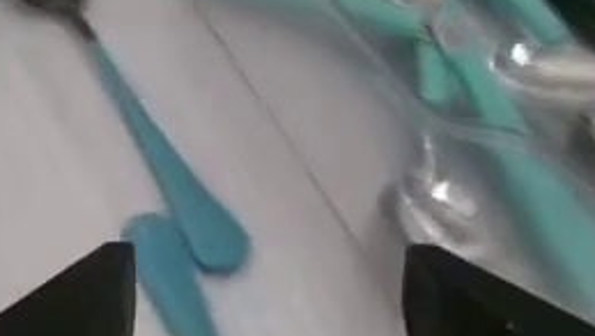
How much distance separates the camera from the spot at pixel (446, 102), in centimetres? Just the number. 29.7
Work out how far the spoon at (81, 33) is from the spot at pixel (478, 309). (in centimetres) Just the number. 26.0
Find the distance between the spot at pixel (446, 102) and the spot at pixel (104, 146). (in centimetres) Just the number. 13.3
